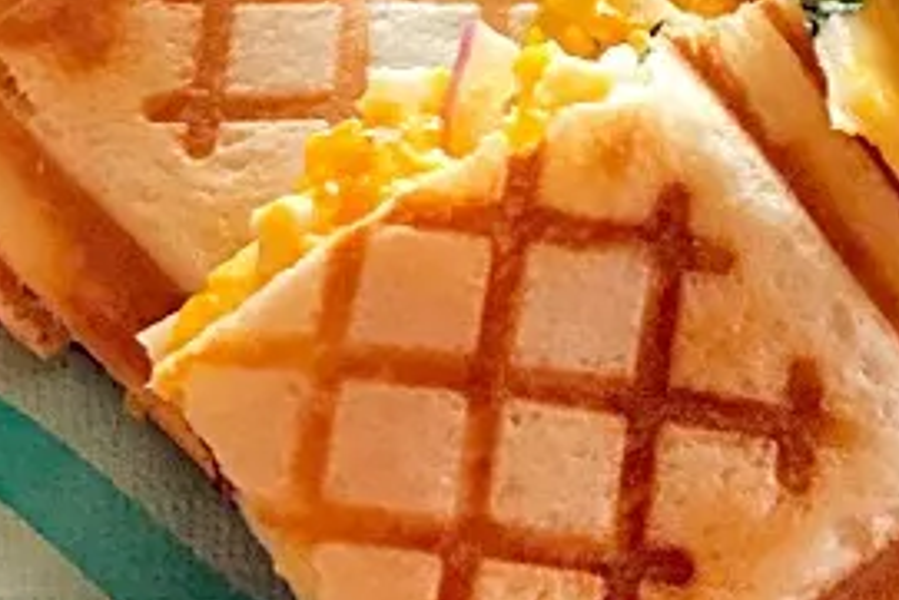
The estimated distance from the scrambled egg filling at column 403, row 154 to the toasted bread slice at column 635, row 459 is 0.043 m.
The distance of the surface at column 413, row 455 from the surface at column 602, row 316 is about 0.024 m.
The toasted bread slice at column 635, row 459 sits 0.380 m from the camera.
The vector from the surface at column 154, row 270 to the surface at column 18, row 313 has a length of 0.015 m.
